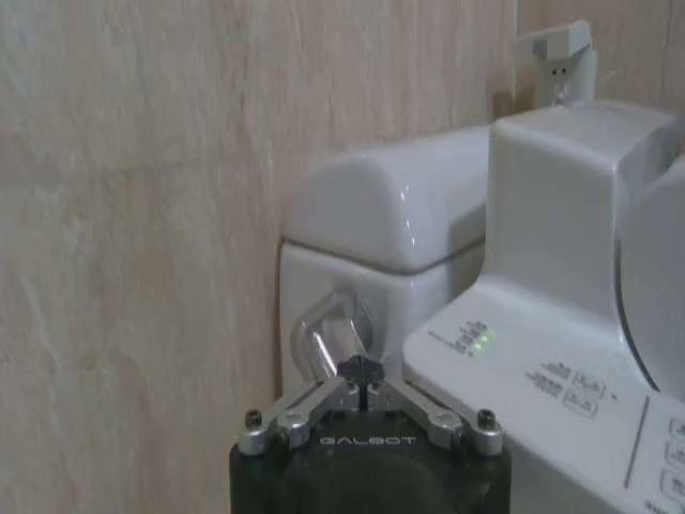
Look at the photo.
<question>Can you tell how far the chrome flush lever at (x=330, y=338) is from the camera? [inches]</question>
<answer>8.9 in</answer>
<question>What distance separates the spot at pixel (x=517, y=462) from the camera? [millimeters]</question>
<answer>126 mm</answer>
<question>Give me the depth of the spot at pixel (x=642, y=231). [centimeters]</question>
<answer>15.8 cm</answer>
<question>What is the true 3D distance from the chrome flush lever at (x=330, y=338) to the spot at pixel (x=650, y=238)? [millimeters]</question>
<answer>170 mm</answer>
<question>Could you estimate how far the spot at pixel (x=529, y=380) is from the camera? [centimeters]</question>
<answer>14.5 cm</answer>
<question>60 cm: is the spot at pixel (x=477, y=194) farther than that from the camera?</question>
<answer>Nope</answer>
